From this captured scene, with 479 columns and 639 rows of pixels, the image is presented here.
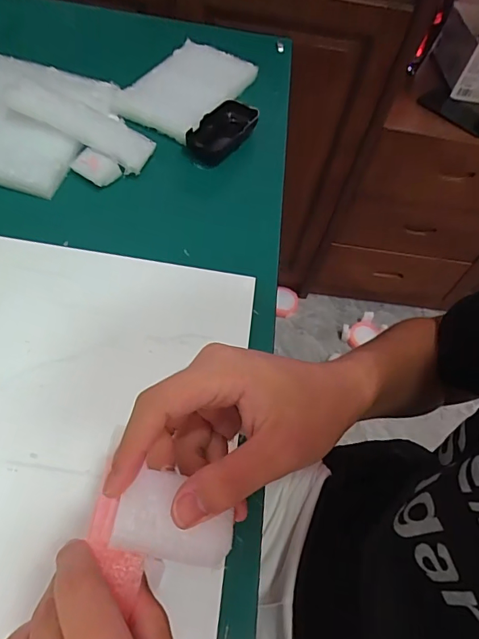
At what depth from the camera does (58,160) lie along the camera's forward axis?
19.57 inches

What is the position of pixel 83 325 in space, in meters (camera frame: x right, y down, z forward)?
(-0.139, 0.005, 0.397)

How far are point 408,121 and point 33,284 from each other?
0.879 meters

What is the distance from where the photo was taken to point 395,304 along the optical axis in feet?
4.871

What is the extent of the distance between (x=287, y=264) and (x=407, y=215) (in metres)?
0.353

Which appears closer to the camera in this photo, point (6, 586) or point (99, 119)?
point (6, 586)

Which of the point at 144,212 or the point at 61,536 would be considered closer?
the point at 61,536

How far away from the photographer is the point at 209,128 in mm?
584

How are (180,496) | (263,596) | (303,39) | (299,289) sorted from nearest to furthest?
(180,496)
(263,596)
(303,39)
(299,289)

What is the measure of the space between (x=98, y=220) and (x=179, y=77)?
0.276m

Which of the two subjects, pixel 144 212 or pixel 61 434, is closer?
pixel 61 434

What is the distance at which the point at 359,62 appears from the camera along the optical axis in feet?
2.866

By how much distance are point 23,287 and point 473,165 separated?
1005 millimetres

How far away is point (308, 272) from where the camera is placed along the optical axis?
4.504 feet

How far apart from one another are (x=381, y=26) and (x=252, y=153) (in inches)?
17.49

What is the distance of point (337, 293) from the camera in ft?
4.807

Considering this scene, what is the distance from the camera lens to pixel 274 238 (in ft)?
1.836

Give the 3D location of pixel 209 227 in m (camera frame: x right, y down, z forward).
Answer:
(-0.036, -0.111, 0.544)

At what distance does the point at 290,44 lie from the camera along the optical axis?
0.772 m

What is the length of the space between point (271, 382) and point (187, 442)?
0.059 m

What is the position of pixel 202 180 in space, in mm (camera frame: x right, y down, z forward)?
(-46, -171, 552)

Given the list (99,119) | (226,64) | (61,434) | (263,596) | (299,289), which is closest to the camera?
(61,434)

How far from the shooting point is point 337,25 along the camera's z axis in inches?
31.90
